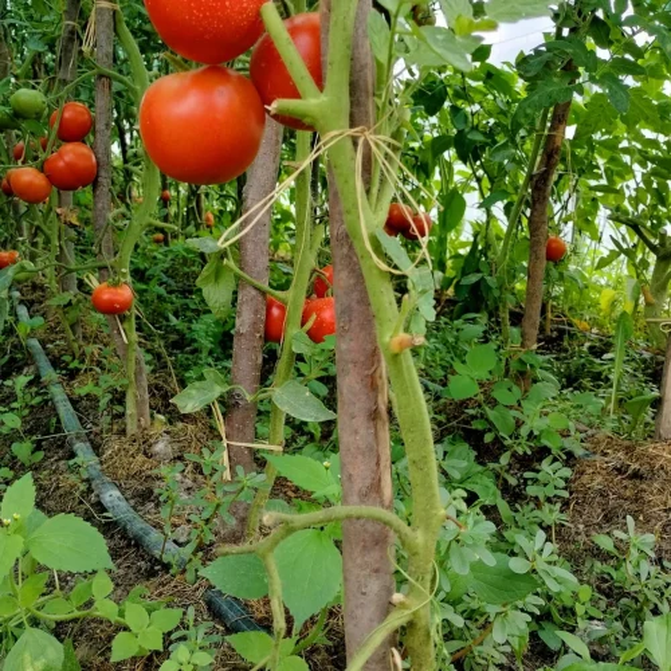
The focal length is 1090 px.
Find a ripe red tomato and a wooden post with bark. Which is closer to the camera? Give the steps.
Ripe red tomato: at (201, 125), depth: about 75.6 cm
Wooden post with bark: at (252, 299), depth: about 111.7 cm
Compare the depths: 75.6 < 111.7
Closer: ripe red tomato
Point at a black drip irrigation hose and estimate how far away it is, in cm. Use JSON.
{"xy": [117, 498], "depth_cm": 128.4}
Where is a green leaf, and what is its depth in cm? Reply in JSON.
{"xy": [309, 572], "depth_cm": 80.9}
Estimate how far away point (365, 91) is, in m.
0.73
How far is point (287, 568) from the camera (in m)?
0.81
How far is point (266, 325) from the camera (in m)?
1.16
